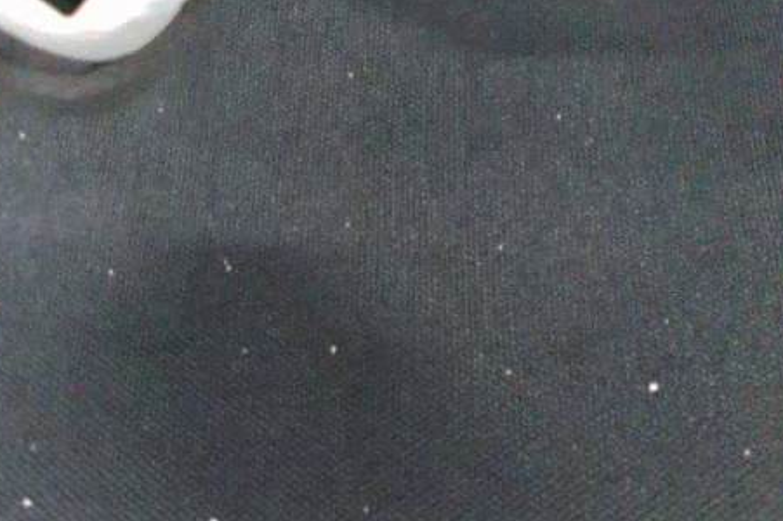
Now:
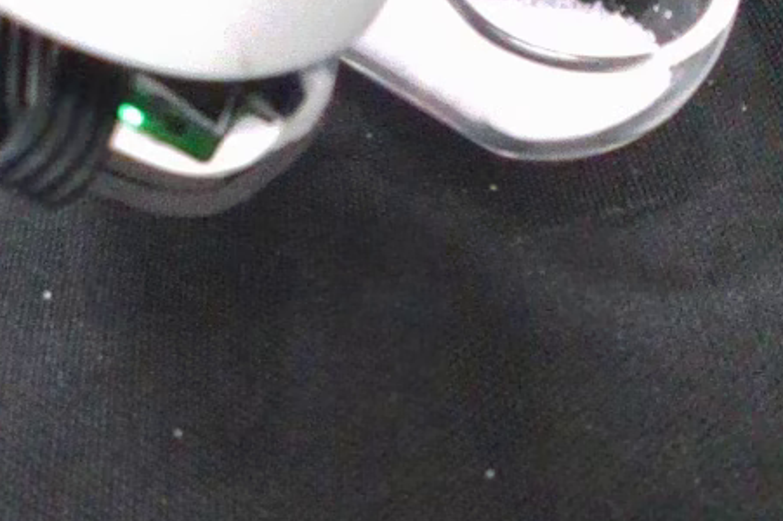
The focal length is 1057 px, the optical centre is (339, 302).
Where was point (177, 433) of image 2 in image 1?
[353, 71]
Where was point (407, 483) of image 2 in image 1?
[508, 115]
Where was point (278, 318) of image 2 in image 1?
[428, 4]
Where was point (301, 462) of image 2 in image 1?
[437, 97]
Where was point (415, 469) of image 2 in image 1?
[515, 107]
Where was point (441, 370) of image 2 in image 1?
[541, 47]
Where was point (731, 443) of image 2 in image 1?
[734, 108]
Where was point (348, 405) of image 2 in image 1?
[472, 64]
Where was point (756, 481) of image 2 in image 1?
[745, 132]
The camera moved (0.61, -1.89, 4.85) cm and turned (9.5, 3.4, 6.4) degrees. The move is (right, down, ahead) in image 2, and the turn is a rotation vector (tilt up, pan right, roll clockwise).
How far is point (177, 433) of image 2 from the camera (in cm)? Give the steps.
Match in image 1: (353, 71)
Lens distortion: small
With the camera's turn undone = (353, 71) rotated by (-9.5, -3.4, -6.4) degrees = (275, 253)
Disparity in y = 253 - 433 = -180 px
Pixels from centre = 253 - 302 = -49 px
Depth = (focal length × move down - pixels from centre × move ahead) / disparity = (1057 × (-1.89) - (-49) × 4.85) / (-180) = (-1997.73 - (-237.65)) / (-180) = -1760.08 / (-180) = 9.8 cm
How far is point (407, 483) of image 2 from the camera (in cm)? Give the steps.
Match in image 1: (508, 115)
Lens distortion: small
With the camera's turn undone = (508, 115) rotated by (-9.5, -3.4, -6.4) degrees = (430, 279)
Disparity in y = 279 - 483 = -204 px
Pixels from centre = 279 - 302 = -23 px
Depth = (focal length × move down - pixels from centre × move ahead) / disparity = (1057 × (-1.89) - (-23) × 4.85) / (-204) = (-1997.73 - (-111.55)) / (-204) = -1886.18 / (-204) = 9.2 cm
